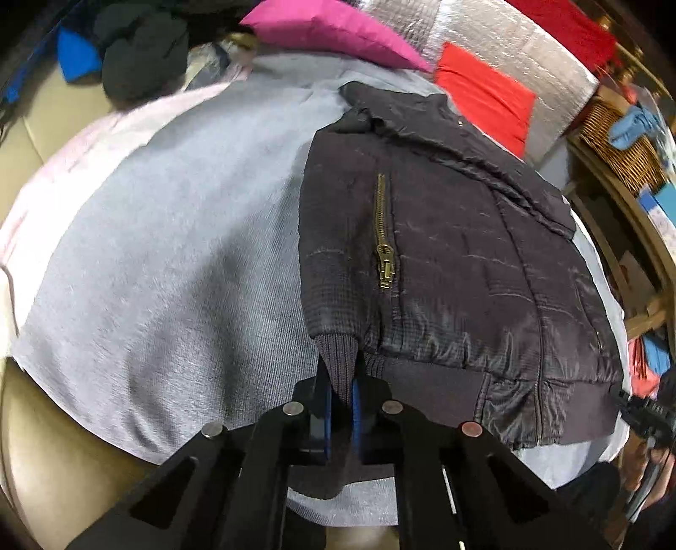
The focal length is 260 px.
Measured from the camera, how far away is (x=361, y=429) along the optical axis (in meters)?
0.074

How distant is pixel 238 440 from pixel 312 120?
0.352m

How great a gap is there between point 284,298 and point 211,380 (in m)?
0.065

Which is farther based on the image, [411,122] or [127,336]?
[411,122]

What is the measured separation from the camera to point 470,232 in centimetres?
23.6

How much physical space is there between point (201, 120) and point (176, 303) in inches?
10.91

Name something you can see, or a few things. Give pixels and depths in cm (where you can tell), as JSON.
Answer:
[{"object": "grey cloth", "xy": [169, 237], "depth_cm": 15.9}, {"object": "ribbed cuff", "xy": [338, 360], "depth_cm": 10.6}, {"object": "wicker basket", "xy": [621, 148]}]

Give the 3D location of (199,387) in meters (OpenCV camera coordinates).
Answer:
(-0.074, 0.051, 0.118)

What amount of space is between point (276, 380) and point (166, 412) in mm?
67

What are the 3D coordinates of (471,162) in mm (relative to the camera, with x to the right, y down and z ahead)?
(185, -177, 296)

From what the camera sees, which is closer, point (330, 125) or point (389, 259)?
point (389, 259)

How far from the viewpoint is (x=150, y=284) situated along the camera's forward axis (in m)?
0.139

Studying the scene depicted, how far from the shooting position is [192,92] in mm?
305

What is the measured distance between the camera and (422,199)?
0.241 meters

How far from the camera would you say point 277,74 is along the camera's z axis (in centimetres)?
39.2

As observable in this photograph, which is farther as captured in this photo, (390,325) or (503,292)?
(503,292)

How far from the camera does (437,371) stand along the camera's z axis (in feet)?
0.513

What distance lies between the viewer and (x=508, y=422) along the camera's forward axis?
159mm
